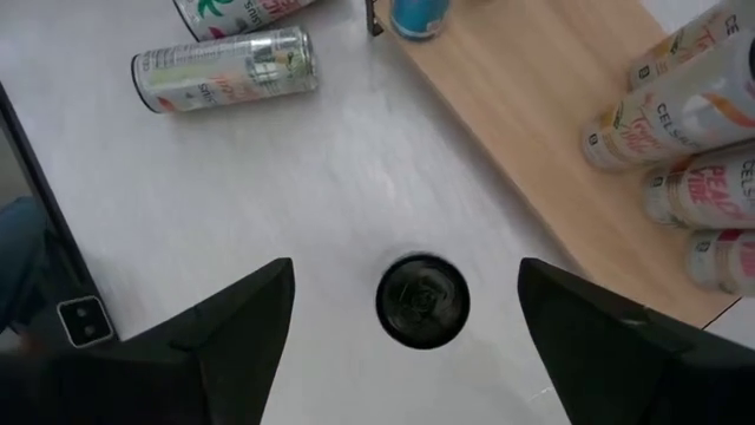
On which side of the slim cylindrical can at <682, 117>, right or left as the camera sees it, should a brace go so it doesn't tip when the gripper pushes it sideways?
Right.

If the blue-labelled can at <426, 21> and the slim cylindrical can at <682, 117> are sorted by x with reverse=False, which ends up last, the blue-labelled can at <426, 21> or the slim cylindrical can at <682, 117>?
The slim cylindrical can.

